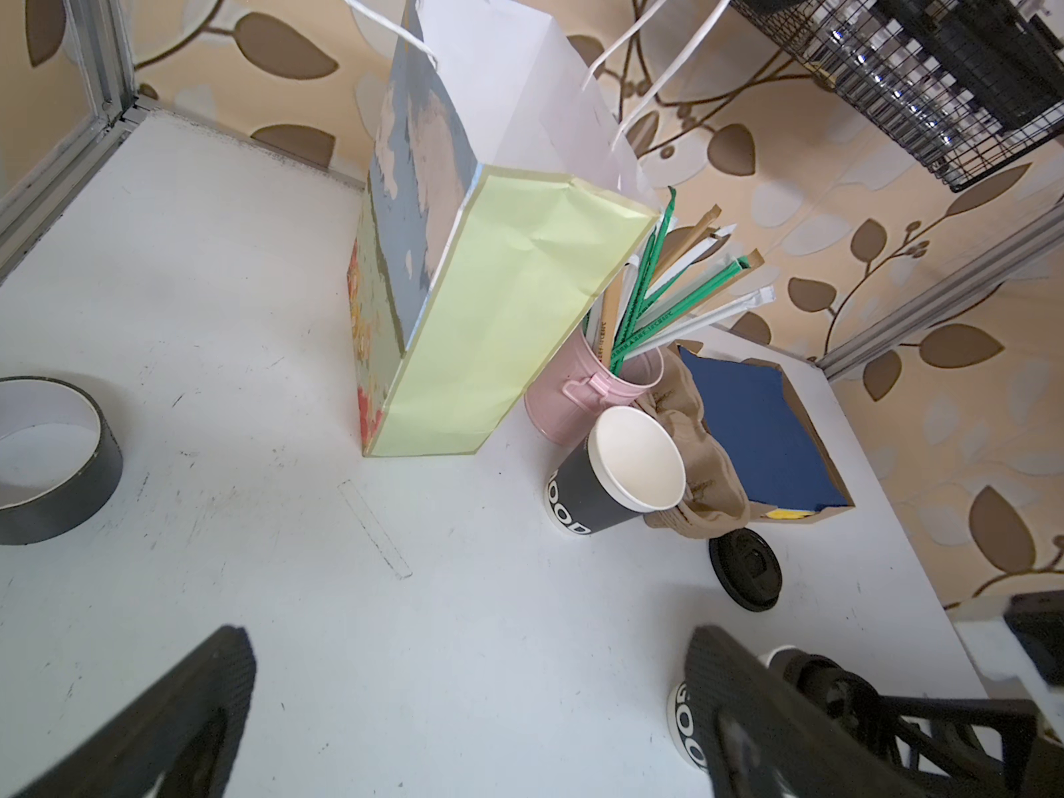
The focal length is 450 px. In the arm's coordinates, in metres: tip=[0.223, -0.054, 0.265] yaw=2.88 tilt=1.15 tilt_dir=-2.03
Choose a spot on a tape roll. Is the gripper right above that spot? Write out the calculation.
Tape roll: pixel (9, 459)
Spot straight below the gripper: (307, 724)
Gap right in the picture ≈ -0.217 m
Gap up in the picture ≈ 0.133 m
Picture right, in the arm's axes = (cos(yaw), sin(yaw)) = (cos(2.88), sin(2.88)) = (-0.966, 0.259)
Picture up, in the arm's axes = (-sin(yaw), cos(yaw)) = (-0.259, -0.966)
Move = gap right * picture right + gap up * picture up = -0.217 * (-0.966, 0.259) + 0.133 * (-0.259, -0.966) = (0.175, -0.185) m
Goal = tip + move = (0.223, -0.054) + (0.175, -0.185) = (0.398, -0.239) m
Length of the move = sqrt(0.175^2 + (-0.185)^2) = 0.255 m
Lined up (within 0.02 m)? 0.255 >= 0.02, so no
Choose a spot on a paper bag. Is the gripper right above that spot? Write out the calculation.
Paper bag: pixel (493, 311)
Spot straight below the gripper: (307, 724)
Gap right in the picture ≈ 0.044 m
Gap up in the picture ≈ 0.183 m
Picture right, in the arm's axes = (cos(yaw), sin(yaw)) = (cos(2.88), sin(2.88)) = (-0.966, 0.259)
Picture up, in the arm's axes = (-sin(yaw), cos(yaw)) = (-0.259, -0.966)
Move = gap right * picture right + gap up * picture up = 0.044 * (-0.966, 0.259) + 0.183 * (-0.259, -0.966) = (-0.090, -0.165) m
Goal = tip + move = (0.223, -0.054) + (-0.090, -0.165) = (0.133, -0.219) m
Length of the move = sqrt((-0.090)^2 + (-0.165)^2) = 0.188 m
Lined up (within 0.02 m)? 0.188 >= 0.02, so no
